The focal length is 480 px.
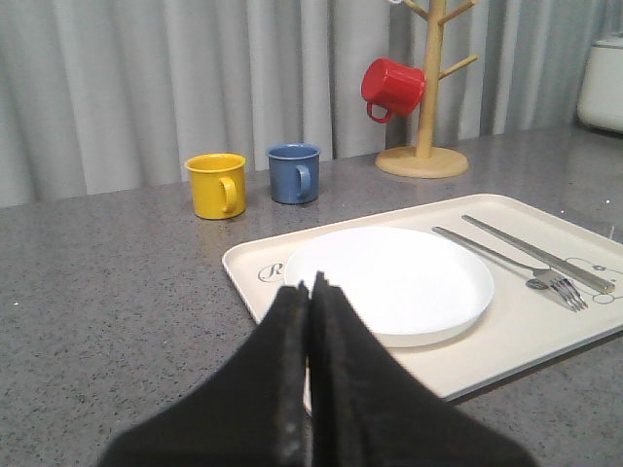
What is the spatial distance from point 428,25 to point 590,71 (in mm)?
459

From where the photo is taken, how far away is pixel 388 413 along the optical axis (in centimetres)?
6.7

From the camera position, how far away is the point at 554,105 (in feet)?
3.381

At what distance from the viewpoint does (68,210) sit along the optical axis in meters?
0.662

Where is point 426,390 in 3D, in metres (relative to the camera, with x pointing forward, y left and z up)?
(0.075, -0.018, -0.028)

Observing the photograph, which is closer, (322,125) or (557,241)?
(557,241)

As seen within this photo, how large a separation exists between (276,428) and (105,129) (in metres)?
0.715

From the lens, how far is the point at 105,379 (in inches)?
13.65

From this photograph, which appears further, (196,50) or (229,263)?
(196,50)

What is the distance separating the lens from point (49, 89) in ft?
2.181

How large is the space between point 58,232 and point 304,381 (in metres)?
0.593

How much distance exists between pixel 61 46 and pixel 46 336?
0.424 m

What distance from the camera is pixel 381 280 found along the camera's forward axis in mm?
458

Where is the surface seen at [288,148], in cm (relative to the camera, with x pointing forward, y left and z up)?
(68.9, 3.4, 9.2)

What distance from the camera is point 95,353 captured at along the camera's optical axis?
37.4 centimetres

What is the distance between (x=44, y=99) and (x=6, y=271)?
279 mm

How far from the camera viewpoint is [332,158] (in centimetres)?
87.6

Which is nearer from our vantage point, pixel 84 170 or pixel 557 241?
pixel 557 241

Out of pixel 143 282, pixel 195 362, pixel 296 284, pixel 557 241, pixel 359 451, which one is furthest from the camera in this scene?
pixel 557 241

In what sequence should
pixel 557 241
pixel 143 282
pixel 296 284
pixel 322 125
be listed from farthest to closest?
pixel 322 125, pixel 557 241, pixel 143 282, pixel 296 284

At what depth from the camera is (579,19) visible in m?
0.978

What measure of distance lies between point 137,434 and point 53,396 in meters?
0.330

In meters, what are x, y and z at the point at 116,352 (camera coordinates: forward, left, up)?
(0.374, 0.153, -0.110)
